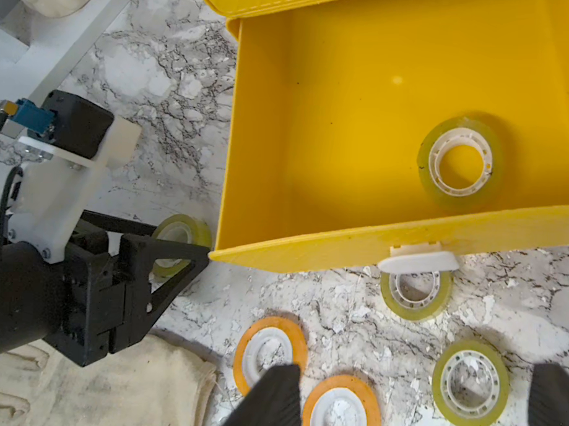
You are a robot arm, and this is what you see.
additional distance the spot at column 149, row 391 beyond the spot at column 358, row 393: 7.9 centimetres.
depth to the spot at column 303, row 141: 26.8 centimetres.
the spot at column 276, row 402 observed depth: 8.9 centimetres.
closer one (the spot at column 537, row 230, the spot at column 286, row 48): The spot at column 537, row 230.
